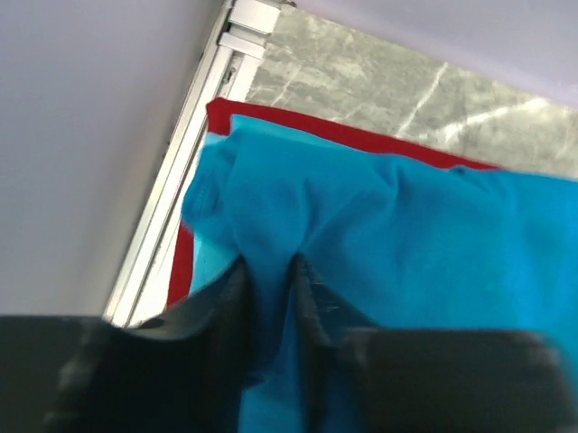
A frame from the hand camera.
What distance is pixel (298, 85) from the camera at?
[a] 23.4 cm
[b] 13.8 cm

a

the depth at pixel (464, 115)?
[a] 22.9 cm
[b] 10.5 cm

a

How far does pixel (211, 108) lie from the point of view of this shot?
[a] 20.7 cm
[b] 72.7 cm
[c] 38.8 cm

a

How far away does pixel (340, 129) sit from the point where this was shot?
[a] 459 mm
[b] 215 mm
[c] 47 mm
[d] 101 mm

b

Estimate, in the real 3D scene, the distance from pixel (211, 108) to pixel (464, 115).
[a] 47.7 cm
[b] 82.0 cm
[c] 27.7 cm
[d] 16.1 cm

d

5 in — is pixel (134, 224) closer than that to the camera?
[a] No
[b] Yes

a

